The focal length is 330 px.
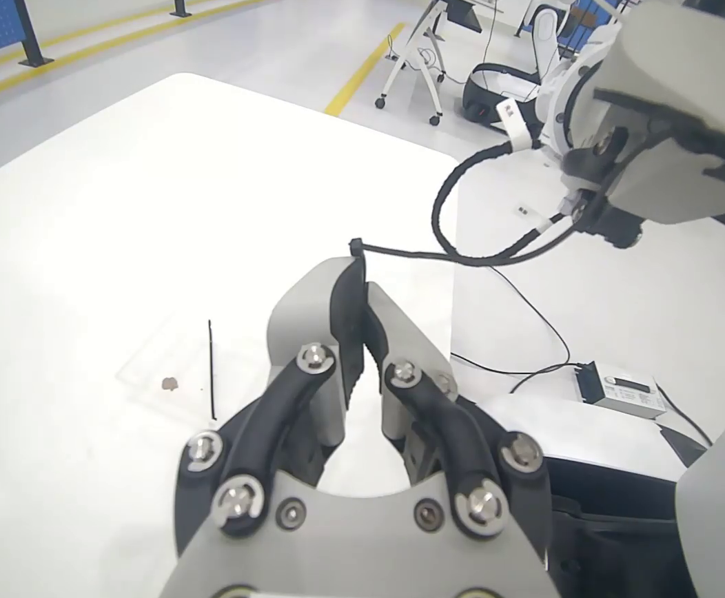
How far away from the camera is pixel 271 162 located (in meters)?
0.50

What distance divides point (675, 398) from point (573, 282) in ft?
2.05

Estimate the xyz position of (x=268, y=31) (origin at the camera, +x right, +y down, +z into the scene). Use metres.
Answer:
(-0.861, -2.437, 2.789)

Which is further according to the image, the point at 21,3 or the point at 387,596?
the point at 21,3

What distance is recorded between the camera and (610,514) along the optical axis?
1.912ft

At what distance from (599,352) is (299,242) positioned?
1434 millimetres

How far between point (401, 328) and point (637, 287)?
2.10 metres

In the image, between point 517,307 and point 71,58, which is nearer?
point 517,307

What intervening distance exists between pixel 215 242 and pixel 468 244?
4.746 ft

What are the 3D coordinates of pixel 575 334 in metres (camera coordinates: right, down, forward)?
(0.892, 0.150, 1.376)

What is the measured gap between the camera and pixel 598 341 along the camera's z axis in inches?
54.39

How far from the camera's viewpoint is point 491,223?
177.5 cm

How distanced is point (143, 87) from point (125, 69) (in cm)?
28.5

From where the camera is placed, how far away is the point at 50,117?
1.49 metres

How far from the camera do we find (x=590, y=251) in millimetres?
1752

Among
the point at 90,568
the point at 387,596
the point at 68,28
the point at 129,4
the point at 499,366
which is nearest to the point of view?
the point at 387,596

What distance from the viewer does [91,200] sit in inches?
14.85

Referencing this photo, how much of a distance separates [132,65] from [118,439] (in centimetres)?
269.4

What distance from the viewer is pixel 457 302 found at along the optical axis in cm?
133.4

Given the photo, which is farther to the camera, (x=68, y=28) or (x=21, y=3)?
(x=68, y=28)

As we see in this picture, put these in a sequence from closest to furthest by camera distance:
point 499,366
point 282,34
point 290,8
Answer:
point 499,366
point 282,34
point 290,8

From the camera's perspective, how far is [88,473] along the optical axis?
0.746 ft

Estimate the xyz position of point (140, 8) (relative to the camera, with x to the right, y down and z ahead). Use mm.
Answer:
(-1704, -2219, 2248)
